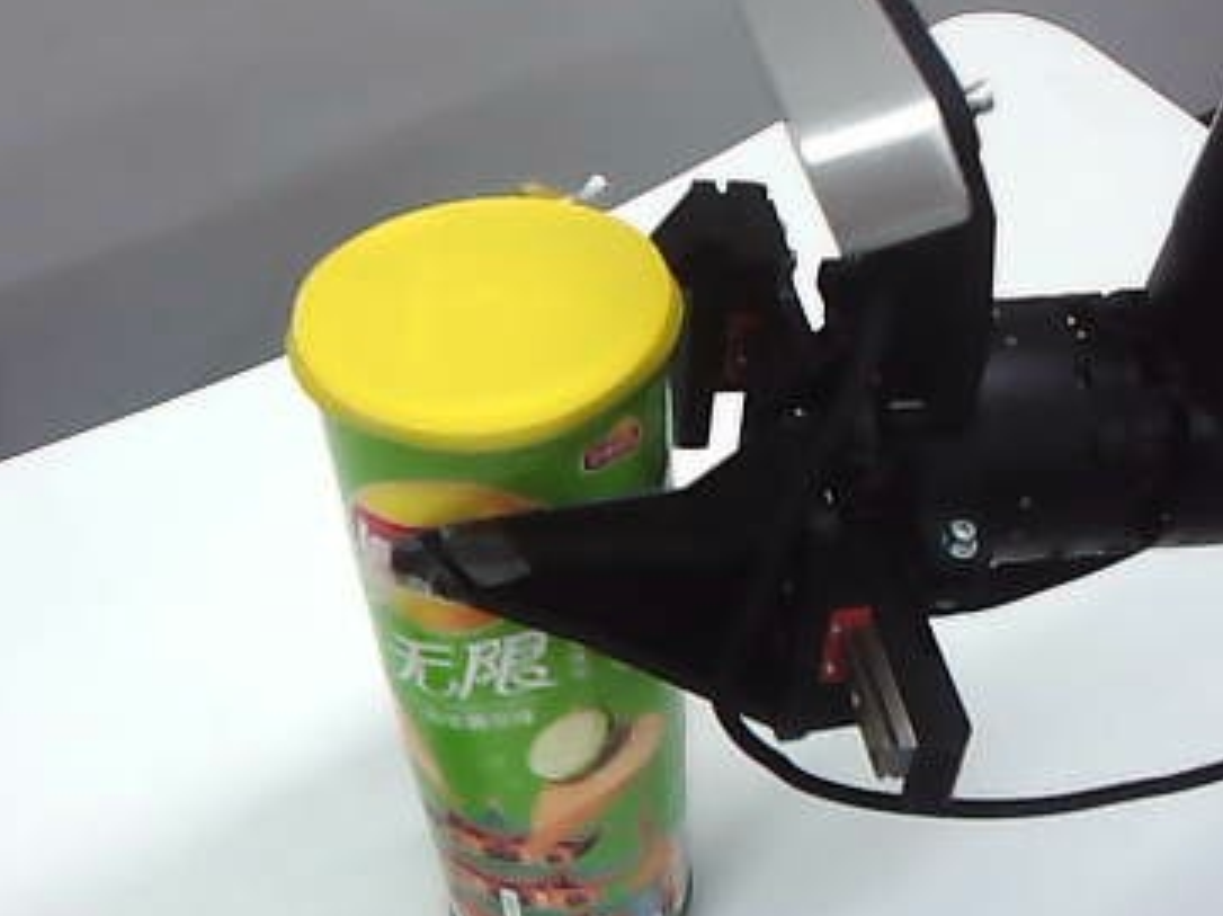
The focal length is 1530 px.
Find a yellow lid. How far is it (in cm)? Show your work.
Position in the image: (467, 326)
Edges: (289, 354), (676, 295)
Size in the image = √((676 - 289)² + (354 - 295)²) = 391 px
Actual size ≈ 7.0 cm
Depth = focal length × actual size / size in the image = 1530 × 7.0 / 391 = 27.4 cm
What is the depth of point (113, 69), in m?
0.836
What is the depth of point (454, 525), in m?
0.268
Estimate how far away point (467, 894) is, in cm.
38.3
